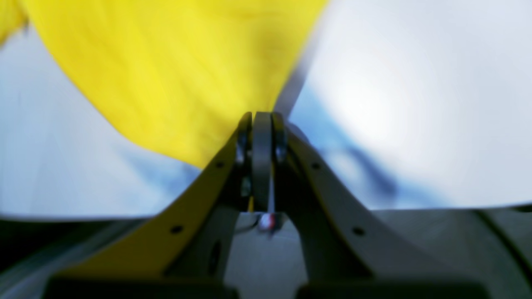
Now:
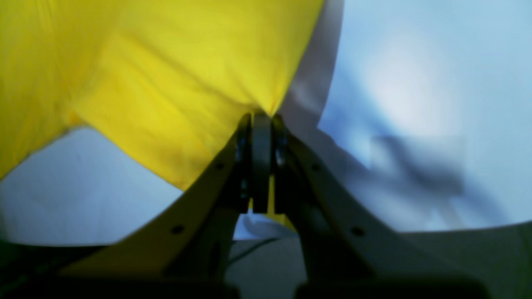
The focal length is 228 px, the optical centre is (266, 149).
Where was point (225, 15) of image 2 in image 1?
out of view
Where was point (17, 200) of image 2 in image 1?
out of view
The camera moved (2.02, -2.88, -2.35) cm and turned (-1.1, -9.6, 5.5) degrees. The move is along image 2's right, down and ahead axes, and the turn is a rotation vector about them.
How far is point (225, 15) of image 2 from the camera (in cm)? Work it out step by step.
Match in image 1: out of view, so can't triangulate
Depth ≈ 12.8 cm
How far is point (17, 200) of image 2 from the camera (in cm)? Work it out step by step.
Match in image 1: out of view, so can't triangulate
Depth ≈ 30.8 cm
